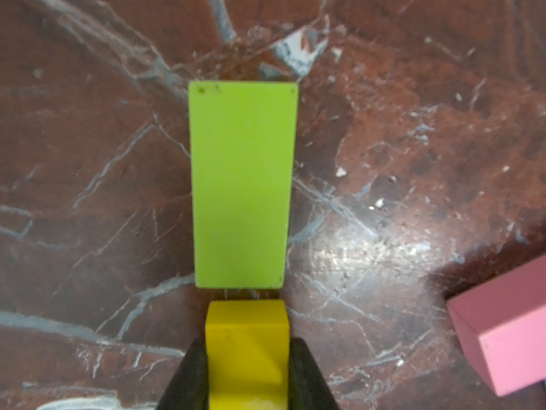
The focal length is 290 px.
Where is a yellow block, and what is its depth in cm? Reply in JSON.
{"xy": [246, 326], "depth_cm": 8.3}
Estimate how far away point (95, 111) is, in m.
0.08
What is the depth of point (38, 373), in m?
0.10
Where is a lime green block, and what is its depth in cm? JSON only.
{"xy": [243, 115], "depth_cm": 6.4}
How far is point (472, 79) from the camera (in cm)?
7.6
